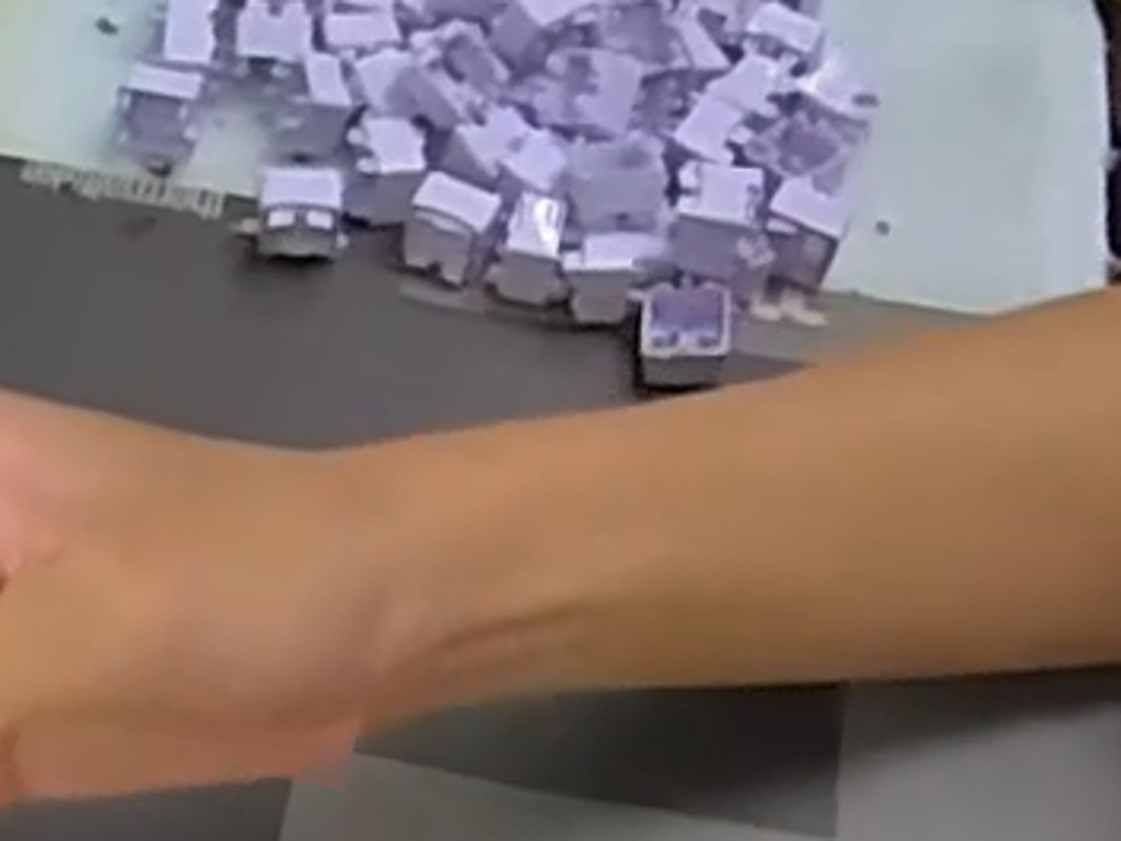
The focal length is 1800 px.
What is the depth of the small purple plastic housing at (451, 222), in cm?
44.2
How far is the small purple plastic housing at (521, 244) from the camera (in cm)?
43.9
